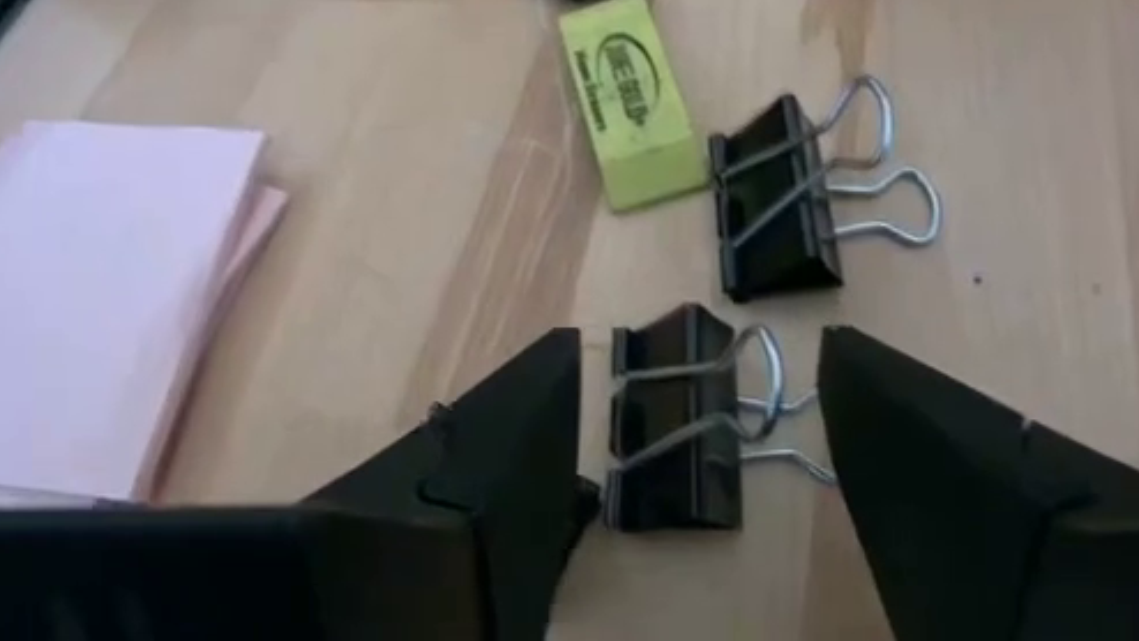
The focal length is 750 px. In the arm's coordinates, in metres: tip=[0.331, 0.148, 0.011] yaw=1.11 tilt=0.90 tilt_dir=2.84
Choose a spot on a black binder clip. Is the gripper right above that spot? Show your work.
Black binder clip: pixel (679, 416)
Going straight down, the gripper lands at: (708, 382)
Offset right in the image ≈ -0.004 m
Offset up in the image ≈ -0.004 m
Image right, in the arm's axes = (cos(yaw), sin(yaw)) = (cos(1.11), sin(1.11)) = (0.445, 0.896)
Image up, in the arm's axes = (-sin(yaw), cos(yaw)) = (-0.896, 0.445)
Move = offset right · image right + offset up · image up = -0.004 · (0.445, 0.896) + (-0.004) · (-0.896, 0.445) = (0.002, -0.005) m
New position = tip + move = (0.331, 0.148) + (0.002, -0.005) = (0.333, 0.143) m
Distance to move = √(0.002² + (-0.005)²) = 0.005 m
Lined up (within 0.02 m)? 0.005 < 0.02, so yes
